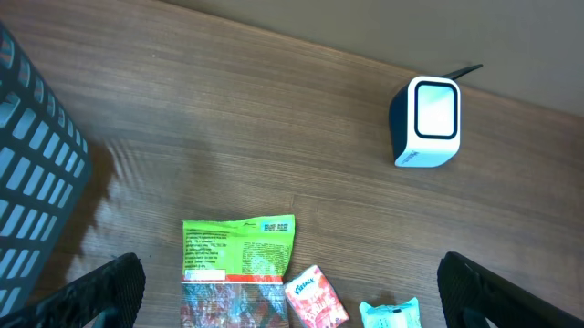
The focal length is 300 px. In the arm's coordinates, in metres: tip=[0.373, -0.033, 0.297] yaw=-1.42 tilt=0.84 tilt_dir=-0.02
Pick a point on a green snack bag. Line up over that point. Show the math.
Green snack bag: pixel (238, 251)
Spot straight below the gripper: (245, 276)
Error right in the picture ≈ -0.011 m
Error up in the picture ≈ 0.029 m
Picture right, in the arm's axes = (cos(yaw), sin(yaw)) = (cos(-1.42), sin(-1.42)) = (0.150, -0.989)
Picture up, in the arm's axes = (-sin(yaw), cos(yaw)) = (0.989, 0.150)
Move = error right × picture right + error up × picture up = -0.011 × (0.150, -0.989) + 0.029 × (0.989, 0.150) = (0.027, 0.015) m
New position = tip + move = (0.373, -0.033) + (0.027, 0.015) = (0.400, -0.018) m
Distance to move = √(0.027² + 0.015²) = 0.031 m
Lined up already (within 0.02 m)? 0.031 ≥ 0.02, so no
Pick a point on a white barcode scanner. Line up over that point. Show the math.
White barcode scanner: pixel (424, 107)
Spot straight below the gripper: (245, 276)
Error right in the picture ≈ 0.240 m
Error up in the picture ≈ 0.231 m
Picture right, in the arm's axes = (cos(yaw), sin(yaw)) = (cos(-1.42), sin(-1.42)) = (0.150, -0.989)
Picture up, in the arm's axes = (-sin(yaw), cos(yaw)) = (0.989, 0.150)
Move = error right × picture right + error up × picture up = 0.240 × (0.150, -0.989) + 0.231 × (0.989, 0.150) = (0.264, -0.203) m
New position = tip + move = (0.373, -0.033) + (0.264, -0.203) = (0.637, -0.236) m
Distance to move = √(0.264² + (-0.203)²) = 0.333 m
Lined up already (within 0.02 m)? 0.333 ≥ 0.02, so no
